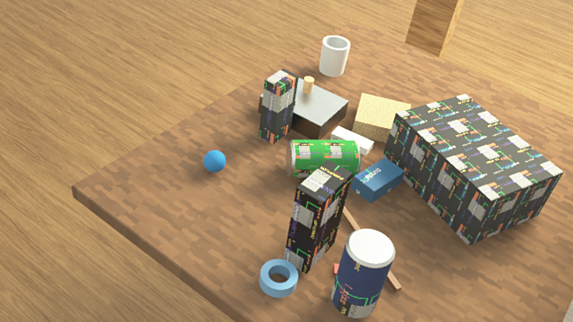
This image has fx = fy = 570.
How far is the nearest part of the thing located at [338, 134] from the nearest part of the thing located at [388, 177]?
approx. 1.7 inches

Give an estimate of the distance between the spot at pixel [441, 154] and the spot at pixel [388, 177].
approx. 4.1 inches

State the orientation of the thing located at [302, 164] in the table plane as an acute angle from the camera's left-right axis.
approx. 8 degrees

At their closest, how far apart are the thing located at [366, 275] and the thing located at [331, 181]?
approx. 1.8 inches

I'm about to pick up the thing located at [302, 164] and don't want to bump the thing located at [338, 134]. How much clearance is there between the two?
approx. 1.4 inches

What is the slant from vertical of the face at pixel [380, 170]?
approx. 90 degrees

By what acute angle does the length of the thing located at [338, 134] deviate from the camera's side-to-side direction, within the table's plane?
approx. 30 degrees

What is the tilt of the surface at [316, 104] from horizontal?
approx. 0 degrees

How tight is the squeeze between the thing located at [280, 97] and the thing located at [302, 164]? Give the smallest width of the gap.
approx. 1.9 inches

